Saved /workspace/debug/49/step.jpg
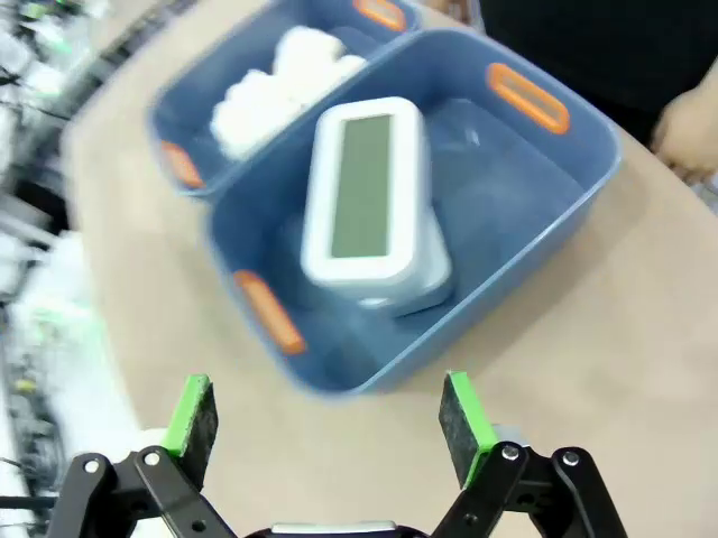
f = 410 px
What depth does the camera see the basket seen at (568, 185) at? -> Approximately 304 millimetres.
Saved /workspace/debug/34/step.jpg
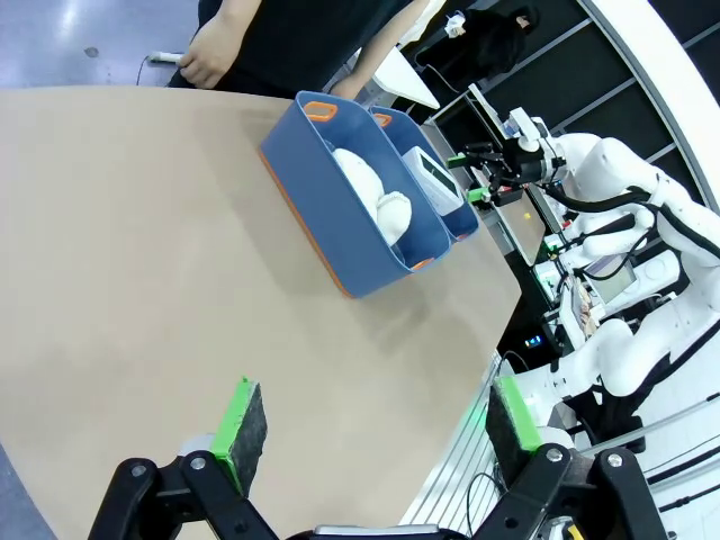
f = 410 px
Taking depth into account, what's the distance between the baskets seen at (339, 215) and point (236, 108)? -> Approximately 233 millimetres.
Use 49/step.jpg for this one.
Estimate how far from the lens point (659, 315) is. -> Approximately 259 millimetres.
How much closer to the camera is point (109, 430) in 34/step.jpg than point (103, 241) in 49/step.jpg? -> 261 millimetres.
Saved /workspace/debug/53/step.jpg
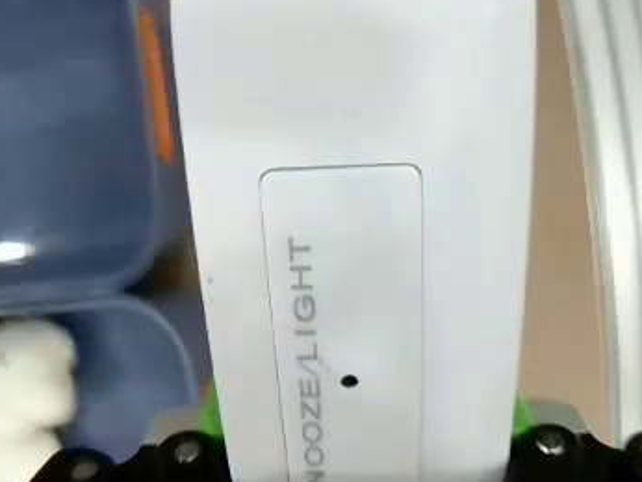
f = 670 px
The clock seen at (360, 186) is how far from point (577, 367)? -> Approximately 369 millimetres.
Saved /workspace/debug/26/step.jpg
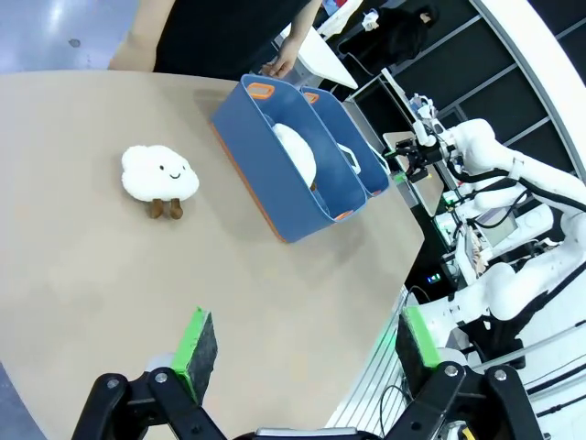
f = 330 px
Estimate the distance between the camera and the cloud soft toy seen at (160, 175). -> Approximately 347 millimetres.
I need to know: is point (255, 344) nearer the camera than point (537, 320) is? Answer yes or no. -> Yes.
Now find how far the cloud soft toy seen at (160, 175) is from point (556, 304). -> Approximately 4216 millimetres.
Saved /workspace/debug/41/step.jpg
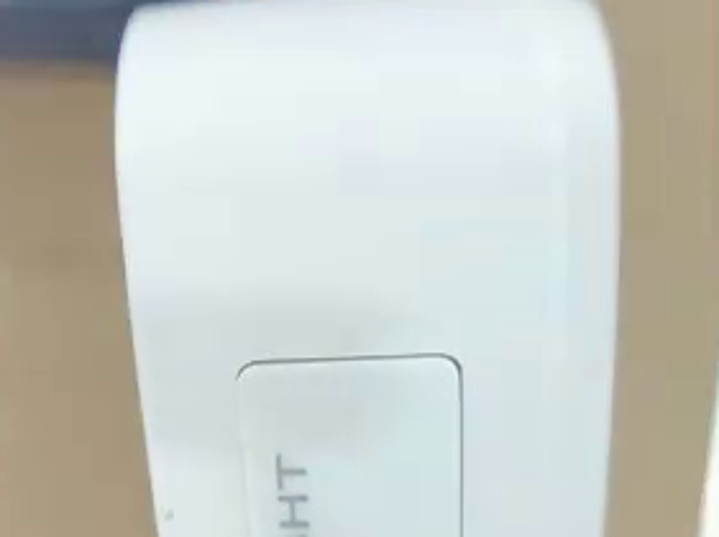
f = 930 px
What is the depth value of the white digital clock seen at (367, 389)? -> Approximately 88 millimetres.
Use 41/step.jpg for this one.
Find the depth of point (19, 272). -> Approximately 403 millimetres.
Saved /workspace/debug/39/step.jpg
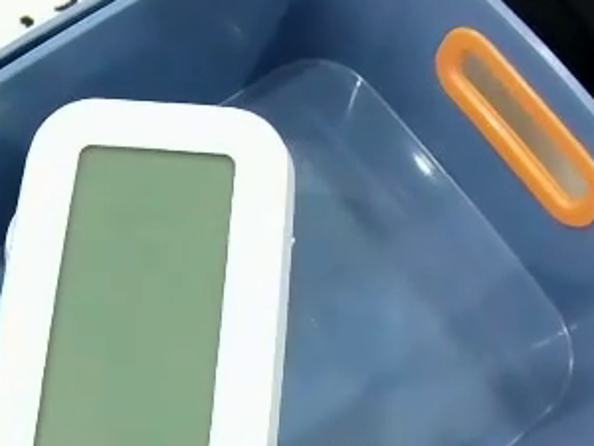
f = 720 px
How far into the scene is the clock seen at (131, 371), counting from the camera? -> Approximately 158 millimetres.
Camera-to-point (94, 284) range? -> Approximately 165 millimetres.
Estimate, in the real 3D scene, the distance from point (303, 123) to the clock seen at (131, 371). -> Approximately 162 millimetres.
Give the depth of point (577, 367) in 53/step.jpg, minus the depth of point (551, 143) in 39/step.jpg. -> 169 millimetres.
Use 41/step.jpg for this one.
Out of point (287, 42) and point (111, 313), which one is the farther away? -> Point (111, 313).
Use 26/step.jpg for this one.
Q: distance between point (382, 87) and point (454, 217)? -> Approximately 3235 millimetres.
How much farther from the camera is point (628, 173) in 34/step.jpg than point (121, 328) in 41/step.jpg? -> 197 millimetres.
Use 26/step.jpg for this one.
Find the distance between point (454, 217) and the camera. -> Approximately 2090 millimetres.
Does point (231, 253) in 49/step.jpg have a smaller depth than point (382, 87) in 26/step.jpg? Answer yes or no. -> Yes.
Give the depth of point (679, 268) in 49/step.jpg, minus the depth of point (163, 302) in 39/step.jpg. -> 97 millimetres.
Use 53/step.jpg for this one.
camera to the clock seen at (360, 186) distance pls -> Approximately 87 millimetres.
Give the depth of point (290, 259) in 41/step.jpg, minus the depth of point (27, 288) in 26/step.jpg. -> -137 millimetres.
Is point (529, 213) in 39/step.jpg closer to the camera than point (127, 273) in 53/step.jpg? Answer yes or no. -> Yes.
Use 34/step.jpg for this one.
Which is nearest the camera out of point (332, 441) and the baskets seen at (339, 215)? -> Point (332, 441).
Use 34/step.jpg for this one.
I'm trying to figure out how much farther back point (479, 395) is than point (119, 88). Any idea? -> Approximately 595 millimetres.
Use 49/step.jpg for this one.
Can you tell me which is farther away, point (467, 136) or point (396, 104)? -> Point (467, 136).
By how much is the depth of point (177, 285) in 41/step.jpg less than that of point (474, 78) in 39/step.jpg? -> 164 millimetres.
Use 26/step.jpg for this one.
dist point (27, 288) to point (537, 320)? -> Approximately 4307 millimetres.
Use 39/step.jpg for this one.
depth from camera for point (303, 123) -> Approximately 296 millimetres.
